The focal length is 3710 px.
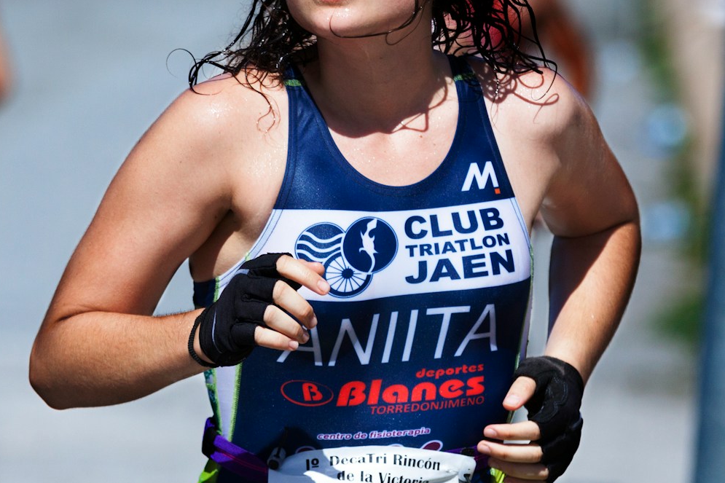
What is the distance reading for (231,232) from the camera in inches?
196

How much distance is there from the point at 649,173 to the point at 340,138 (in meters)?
17.9

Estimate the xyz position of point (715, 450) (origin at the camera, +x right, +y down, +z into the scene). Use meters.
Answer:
(0.77, 0.45, 8.08)

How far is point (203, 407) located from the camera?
15138 millimetres

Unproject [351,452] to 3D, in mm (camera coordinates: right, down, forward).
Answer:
(-15, 286, 5023)

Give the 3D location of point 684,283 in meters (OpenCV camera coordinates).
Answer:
(1.56, 0.20, 17.96)

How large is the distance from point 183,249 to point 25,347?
11.6m

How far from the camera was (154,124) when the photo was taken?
5009 millimetres

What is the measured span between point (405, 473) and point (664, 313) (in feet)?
40.0

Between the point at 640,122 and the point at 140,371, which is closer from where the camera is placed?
the point at 140,371

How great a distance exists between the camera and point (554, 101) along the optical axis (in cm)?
519

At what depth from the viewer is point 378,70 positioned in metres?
5.02

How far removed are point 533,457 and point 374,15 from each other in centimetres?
61

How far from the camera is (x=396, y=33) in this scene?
4979mm

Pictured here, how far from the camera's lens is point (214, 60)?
505 centimetres

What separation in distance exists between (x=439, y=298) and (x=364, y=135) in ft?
0.82

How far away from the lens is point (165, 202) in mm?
4817

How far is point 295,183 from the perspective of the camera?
15.9ft

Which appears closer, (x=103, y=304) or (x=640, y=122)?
(x=103, y=304)

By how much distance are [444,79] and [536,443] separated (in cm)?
60
